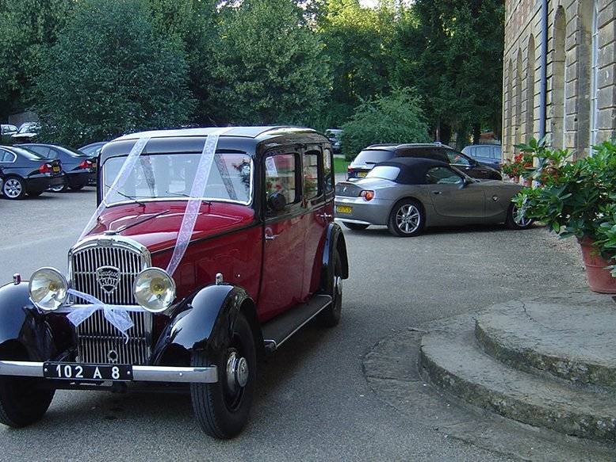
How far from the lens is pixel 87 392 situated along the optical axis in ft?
19.3

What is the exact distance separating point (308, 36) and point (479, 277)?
1375 inches

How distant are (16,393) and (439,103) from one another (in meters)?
40.5

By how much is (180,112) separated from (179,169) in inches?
1214

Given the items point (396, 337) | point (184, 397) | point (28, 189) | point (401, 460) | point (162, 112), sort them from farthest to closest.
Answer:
1. point (162, 112)
2. point (28, 189)
3. point (396, 337)
4. point (184, 397)
5. point (401, 460)

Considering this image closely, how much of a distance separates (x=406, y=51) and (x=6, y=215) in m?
30.5

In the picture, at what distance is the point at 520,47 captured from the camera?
25.2 m

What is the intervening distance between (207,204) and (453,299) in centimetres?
396

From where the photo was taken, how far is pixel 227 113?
141 ft

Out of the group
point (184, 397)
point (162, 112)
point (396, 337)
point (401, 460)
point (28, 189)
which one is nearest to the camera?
point (401, 460)

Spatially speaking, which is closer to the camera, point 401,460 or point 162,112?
point 401,460

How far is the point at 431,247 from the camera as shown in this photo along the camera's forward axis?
13.5m

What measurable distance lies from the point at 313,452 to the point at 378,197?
34.2 feet

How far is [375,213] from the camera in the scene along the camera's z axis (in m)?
14.9

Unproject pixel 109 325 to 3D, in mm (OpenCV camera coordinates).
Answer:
(-1293, 615, 5128)

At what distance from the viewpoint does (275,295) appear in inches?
260

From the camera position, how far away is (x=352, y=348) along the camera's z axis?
23.5 ft

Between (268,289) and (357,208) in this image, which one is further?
(357,208)

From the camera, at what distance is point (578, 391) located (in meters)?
5.28

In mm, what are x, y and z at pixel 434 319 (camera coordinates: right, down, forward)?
(1294, 911, 8124)

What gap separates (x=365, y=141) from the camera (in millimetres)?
33733

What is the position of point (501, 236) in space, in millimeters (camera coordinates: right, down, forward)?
(3639, 104, 14914)

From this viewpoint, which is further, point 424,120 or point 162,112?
point 424,120
